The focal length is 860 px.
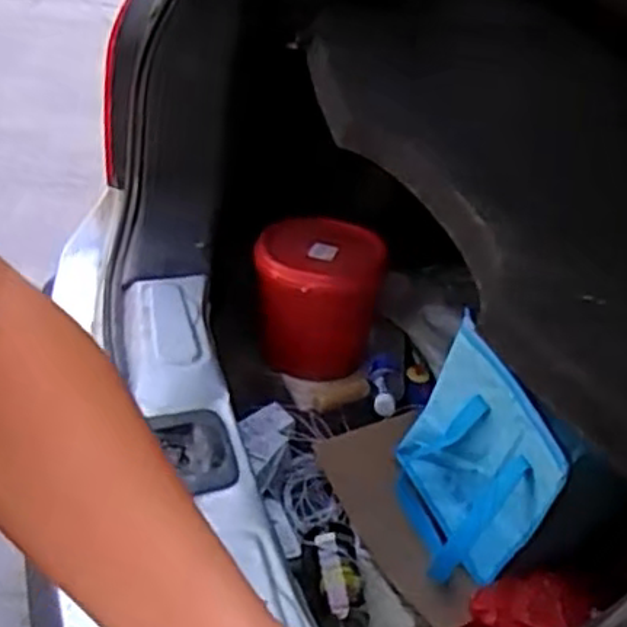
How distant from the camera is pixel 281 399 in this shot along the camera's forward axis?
134.7cm

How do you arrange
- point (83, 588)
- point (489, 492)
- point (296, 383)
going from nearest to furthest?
point (83, 588) → point (489, 492) → point (296, 383)

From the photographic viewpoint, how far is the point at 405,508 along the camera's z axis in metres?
1.171

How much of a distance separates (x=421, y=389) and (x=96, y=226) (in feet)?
1.819

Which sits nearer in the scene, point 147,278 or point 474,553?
point 474,553

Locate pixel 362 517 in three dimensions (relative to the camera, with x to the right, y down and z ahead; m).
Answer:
(0.069, 0.282, 1.199)

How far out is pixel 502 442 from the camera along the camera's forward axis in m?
1.048

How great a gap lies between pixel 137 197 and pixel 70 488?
38.22 inches

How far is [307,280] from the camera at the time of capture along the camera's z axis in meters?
1.297

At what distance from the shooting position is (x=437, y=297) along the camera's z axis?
1.452m

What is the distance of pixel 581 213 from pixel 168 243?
590 mm

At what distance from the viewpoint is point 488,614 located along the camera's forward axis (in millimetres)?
1019

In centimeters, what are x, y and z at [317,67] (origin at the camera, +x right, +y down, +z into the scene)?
(0.6, -32.9, 114.6)

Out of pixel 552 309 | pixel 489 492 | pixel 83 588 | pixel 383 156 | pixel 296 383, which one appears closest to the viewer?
pixel 83 588

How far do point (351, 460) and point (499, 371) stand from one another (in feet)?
0.967

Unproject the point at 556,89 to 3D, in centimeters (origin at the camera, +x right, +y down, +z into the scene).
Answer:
(34.7, -32.0, 122.2)

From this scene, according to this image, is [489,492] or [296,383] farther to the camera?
[296,383]

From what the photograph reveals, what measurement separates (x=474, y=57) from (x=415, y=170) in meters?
0.432

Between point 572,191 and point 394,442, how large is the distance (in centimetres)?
43.2

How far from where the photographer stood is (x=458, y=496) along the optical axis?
1132 millimetres

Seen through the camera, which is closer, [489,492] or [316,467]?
[489,492]

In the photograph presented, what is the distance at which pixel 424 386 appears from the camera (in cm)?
134.4

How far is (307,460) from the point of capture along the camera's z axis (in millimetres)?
1238
